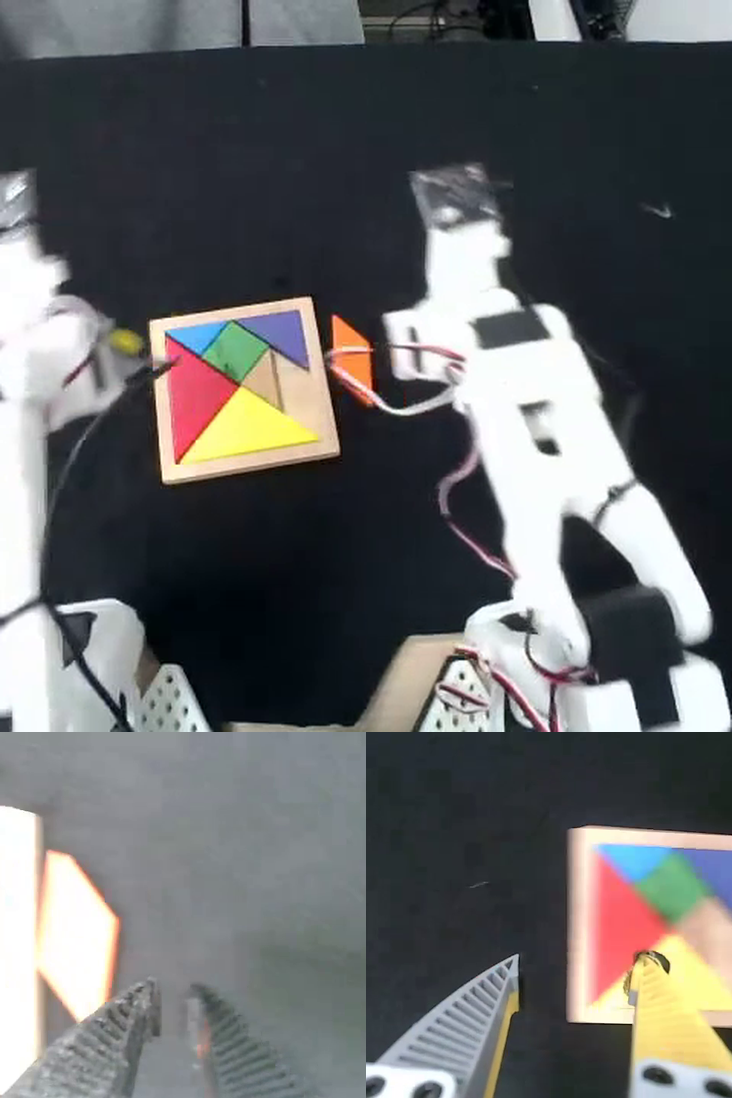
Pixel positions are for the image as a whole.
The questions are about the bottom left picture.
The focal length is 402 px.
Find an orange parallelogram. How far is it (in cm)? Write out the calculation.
Location: (76, 946)
Edges: (70, 1015), (83, 872)
Size in pixels = sqrt((83 - 70)^2 + (1015 - 872)^2) = 144 px
Physical size: about 6.4 cm
Distance = focal length * physical size / size in pixels = 402 * 6.4 / 144 = 17.9 cm
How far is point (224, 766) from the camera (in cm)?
17.5
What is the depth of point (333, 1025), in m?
0.176
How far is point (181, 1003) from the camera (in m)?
0.178
